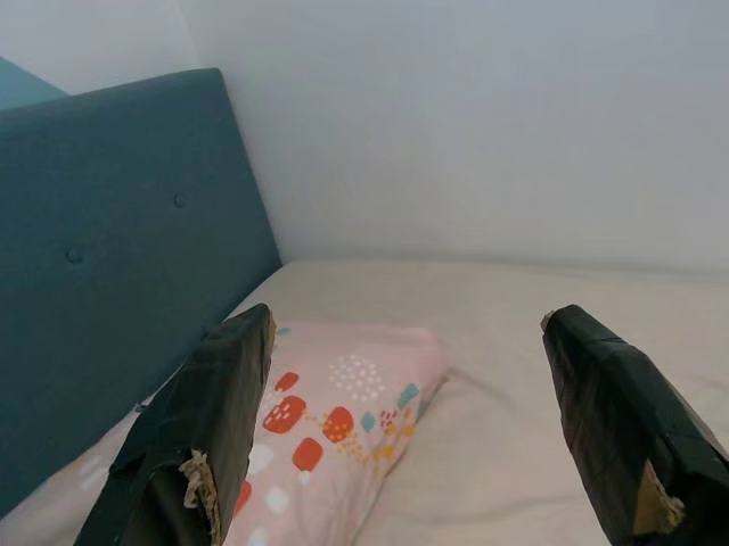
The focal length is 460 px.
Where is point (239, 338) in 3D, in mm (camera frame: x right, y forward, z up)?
(-23, 87, -14)

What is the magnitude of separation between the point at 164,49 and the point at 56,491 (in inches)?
30.57

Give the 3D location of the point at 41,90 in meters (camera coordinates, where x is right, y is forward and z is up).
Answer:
(-0.493, 0.714, 0.272)

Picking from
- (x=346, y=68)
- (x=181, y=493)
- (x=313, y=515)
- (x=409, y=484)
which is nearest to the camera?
(x=181, y=493)

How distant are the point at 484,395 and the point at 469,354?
82 millimetres

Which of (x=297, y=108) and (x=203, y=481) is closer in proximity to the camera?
(x=203, y=481)

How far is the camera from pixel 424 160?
0.860m

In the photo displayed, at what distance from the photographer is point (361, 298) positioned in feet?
2.860

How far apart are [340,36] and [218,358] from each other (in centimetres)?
84.5

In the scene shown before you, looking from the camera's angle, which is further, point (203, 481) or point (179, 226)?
point (179, 226)

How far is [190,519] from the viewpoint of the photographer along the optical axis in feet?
0.217

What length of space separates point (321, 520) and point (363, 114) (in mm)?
680

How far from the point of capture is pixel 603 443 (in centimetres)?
7.7

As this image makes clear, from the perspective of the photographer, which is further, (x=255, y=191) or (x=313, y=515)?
(x=255, y=191)

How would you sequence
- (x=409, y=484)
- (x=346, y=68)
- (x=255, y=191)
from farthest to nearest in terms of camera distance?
1. (x=255, y=191)
2. (x=346, y=68)
3. (x=409, y=484)

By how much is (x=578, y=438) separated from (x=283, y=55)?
3.002 ft

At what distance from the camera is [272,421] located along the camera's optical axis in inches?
18.55

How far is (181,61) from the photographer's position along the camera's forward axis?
92.6 cm

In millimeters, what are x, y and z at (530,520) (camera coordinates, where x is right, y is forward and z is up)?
(173, 474, -262)

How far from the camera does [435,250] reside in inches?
37.09

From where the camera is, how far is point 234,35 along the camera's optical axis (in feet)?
2.923

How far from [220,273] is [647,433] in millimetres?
931

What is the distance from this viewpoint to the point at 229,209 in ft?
3.132
